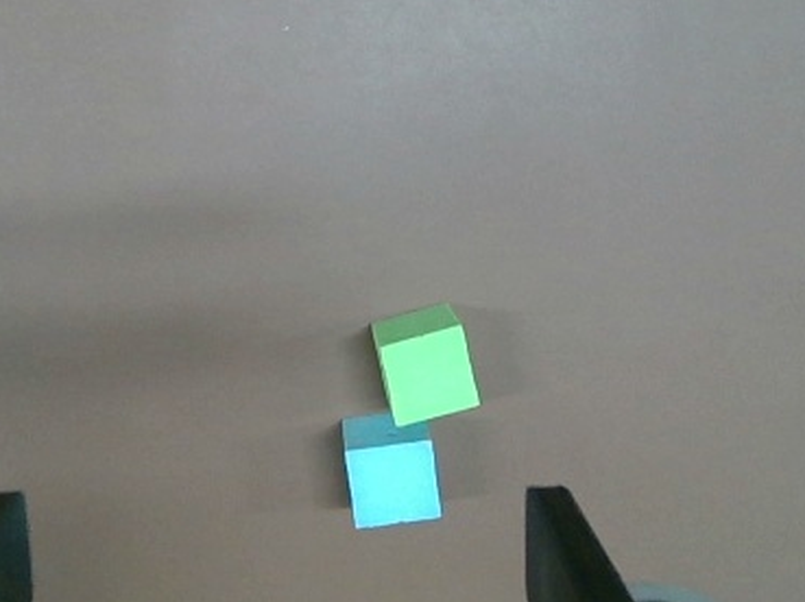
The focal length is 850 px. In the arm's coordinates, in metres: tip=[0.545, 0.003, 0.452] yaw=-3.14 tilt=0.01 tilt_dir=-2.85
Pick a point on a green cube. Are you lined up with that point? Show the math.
Green cube: at (426, 365)
Where the gripper would land: (307, 205)
Error right in the image ≈ 0.080 m
Error up in the image ≈ -0.103 m
Image right, in the arm's axes = (cos(yaw), sin(yaw)) = (cos(-3.14), sin(-3.14)) = (-1.000, -0.002)
Image up, in the arm's axes = (-sin(yaw), cos(yaw)) = (0.002, -1.000)
Move = error right × image right + error up × image up = 0.080 × (-1.000, -0.002) + (-0.103) × (0.002, -1.000) = (-0.080, 0.103) m
Goal = tip + move = (0.545, 0.003) + (-0.080, 0.103) = (0.465, 0.106) m
Length of the move = √((-0.080)² + 0.103²) = 0.130 m
Lined up (within 0.02 m)? 0.130 ≥ 0.02, so no
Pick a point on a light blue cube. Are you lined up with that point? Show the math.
Light blue cube: at (391, 472)
Where the gripper would land: (307, 205)
Error right in the image ≈ 0.057 m
Error up in the image ≈ -0.181 m
Image right, in the arm's axes = (cos(yaw), sin(yaw)) = (cos(-3.14), sin(-3.14)) = (-1.000, -0.002)
Image up, in the arm's axes = (-sin(yaw), cos(yaw)) = (0.002, -1.000)
Move = error right × image right + error up × image up = 0.057 × (-1.000, -0.002) + (-0.181) × (0.002, -1.000) = (-0.057, 0.181) m
Goal = tip + move = (0.545, 0.003) + (-0.057, 0.181) = (0.488, 0.184) m
Length of the move = √((-0.057)² + 0.181²) = 0.190 m
Lined up (within 0.02 m)? 0.190 ≥ 0.02, so no
